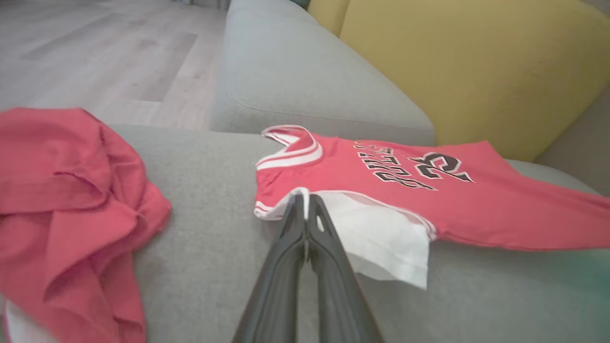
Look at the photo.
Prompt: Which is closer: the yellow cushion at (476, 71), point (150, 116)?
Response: the yellow cushion at (476, 71)

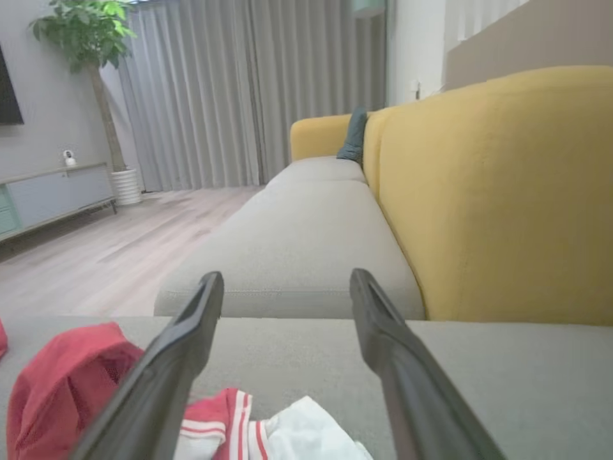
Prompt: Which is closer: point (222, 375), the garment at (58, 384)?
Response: the garment at (58, 384)

